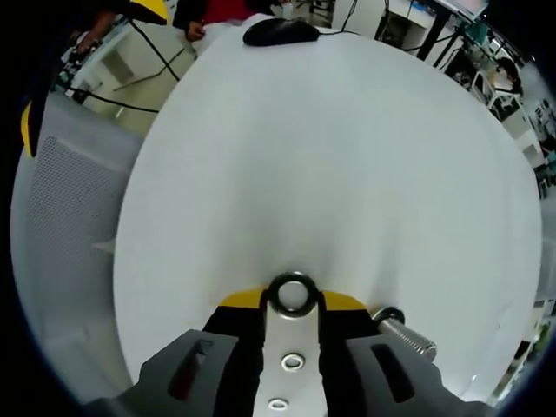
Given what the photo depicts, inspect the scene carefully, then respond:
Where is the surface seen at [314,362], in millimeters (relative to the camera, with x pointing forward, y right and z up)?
(110, 24, -121)

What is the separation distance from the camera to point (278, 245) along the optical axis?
0.129m

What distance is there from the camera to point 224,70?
168 millimetres

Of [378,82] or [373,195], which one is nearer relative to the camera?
[373,195]

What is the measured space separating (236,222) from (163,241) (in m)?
0.069

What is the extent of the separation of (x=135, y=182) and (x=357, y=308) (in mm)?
216

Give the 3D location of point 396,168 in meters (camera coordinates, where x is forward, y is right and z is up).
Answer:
(0.139, 0.100, 0.039)

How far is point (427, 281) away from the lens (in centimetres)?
11.9

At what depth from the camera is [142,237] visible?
0.132 m

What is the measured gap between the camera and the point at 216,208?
135 millimetres

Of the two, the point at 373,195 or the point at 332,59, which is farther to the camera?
the point at 332,59

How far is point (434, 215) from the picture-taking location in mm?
130

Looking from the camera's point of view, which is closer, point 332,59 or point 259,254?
point 259,254

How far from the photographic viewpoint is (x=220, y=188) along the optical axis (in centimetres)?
13.8

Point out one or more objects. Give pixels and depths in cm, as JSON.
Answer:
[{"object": "threaded bolt", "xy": [407, 335], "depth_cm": 7.2}, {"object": "steel washer", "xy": [291, 294], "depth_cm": 12.2}]

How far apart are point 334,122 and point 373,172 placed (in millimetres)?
57

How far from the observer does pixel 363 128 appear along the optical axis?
0.147 m

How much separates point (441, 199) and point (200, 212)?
223 mm
